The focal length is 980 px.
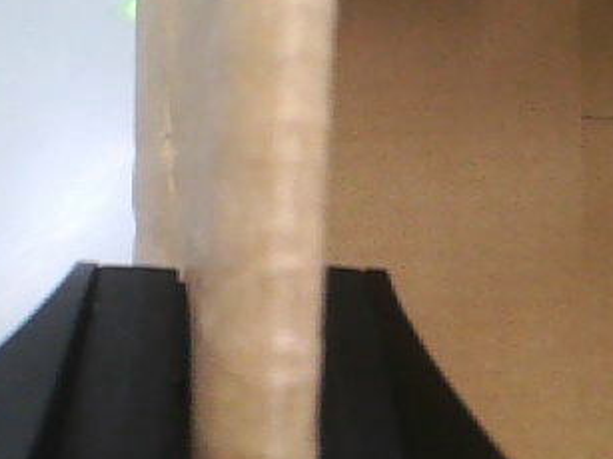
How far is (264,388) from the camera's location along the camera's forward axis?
0.087m

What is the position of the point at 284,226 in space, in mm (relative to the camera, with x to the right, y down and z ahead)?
(-2, 0, 87)

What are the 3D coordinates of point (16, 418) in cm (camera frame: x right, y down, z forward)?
(-2.3, 1.5, 7.8)

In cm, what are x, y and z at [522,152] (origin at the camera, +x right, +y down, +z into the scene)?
(7.2, -2.6, 33.9)

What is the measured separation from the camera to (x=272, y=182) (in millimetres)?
86

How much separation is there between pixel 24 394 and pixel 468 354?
0.267 m

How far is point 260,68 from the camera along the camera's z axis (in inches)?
3.35

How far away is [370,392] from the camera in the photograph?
0.093m

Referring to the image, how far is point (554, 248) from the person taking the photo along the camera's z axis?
344mm

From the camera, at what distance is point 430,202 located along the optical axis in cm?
33.0

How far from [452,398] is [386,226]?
0.736ft

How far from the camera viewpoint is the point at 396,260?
314 millimetres

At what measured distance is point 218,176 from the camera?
0.089 meters

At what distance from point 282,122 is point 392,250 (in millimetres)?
231

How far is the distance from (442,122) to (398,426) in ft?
0.819

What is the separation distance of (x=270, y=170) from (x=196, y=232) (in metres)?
0.022

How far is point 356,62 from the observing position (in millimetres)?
343

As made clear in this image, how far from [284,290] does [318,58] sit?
0.021m
